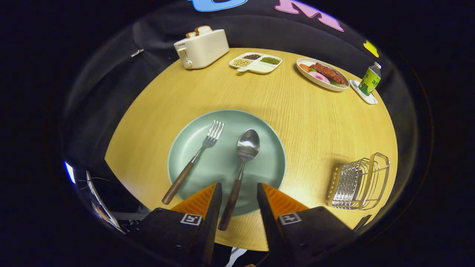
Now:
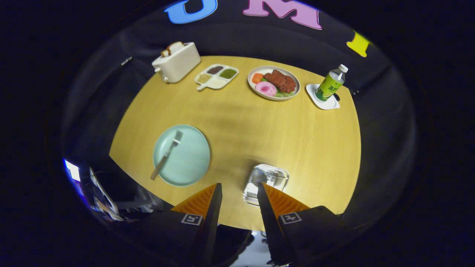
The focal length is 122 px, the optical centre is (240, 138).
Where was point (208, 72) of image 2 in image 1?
[245, 58]
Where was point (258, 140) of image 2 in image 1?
[335, 133]
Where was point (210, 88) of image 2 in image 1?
[254, 73]
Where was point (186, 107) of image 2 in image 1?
[223, 92]
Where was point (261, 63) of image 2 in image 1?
[298, 56]
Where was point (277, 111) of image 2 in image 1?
[339, 101]
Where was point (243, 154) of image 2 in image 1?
[324, 152]
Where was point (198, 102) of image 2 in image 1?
[240, 86]
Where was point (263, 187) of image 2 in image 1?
on the gripper
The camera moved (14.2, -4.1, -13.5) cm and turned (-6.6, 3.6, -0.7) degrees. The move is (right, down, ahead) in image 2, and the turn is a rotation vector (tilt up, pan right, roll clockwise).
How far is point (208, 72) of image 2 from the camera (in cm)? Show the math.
In image 1: (245, 58)
Lens distortion: too large to triangulate
Depth ~ 45.1 cm
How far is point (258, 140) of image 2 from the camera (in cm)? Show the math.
In image 1: (335, 133)
Lens distortion: too large to triangulate
Depth ~ 35.2 cm
